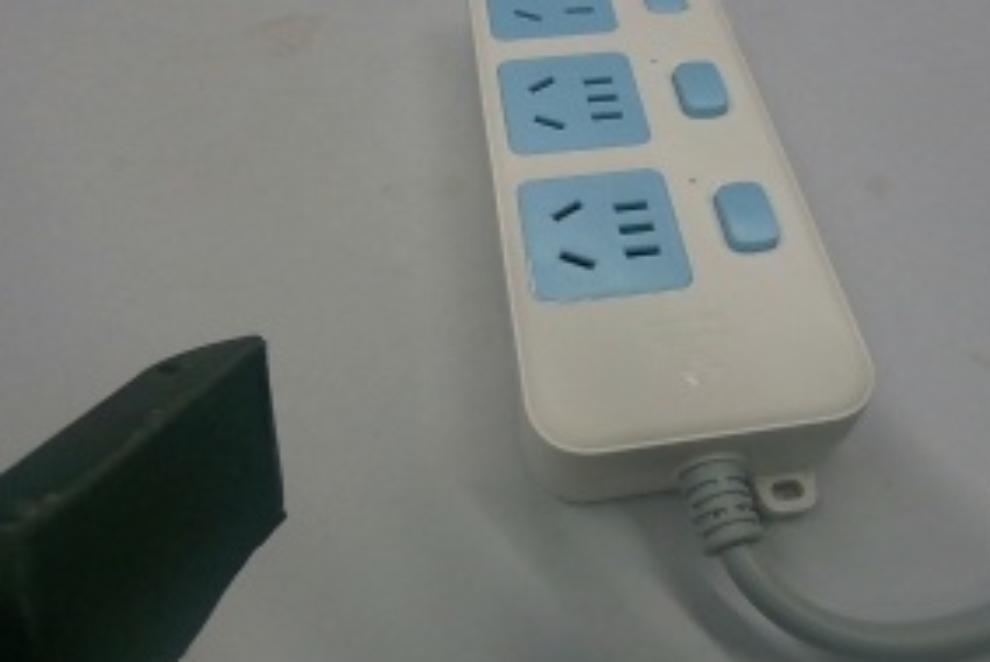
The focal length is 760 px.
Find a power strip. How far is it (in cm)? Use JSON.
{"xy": [694, 359], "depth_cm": 15.1}
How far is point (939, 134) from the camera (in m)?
0.227
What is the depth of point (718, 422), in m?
0.144
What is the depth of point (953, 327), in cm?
19.0
